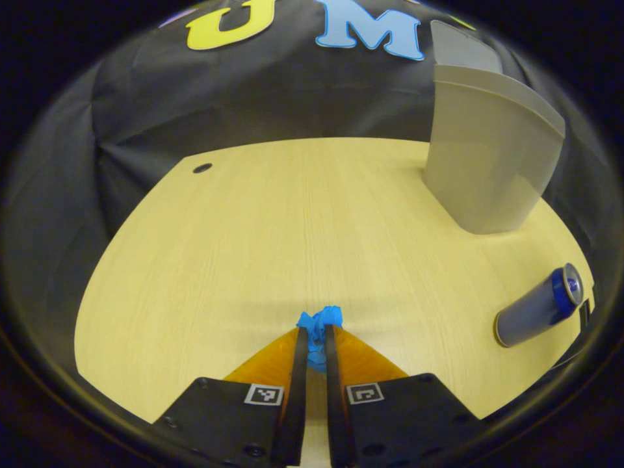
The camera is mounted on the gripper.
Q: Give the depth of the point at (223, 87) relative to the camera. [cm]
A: 43.8
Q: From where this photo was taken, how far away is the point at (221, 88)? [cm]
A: 43.7
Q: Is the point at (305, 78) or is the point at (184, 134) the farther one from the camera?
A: point at (184, 134)
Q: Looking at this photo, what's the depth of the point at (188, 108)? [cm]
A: 46.5
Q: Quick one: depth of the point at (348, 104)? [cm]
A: 53.4
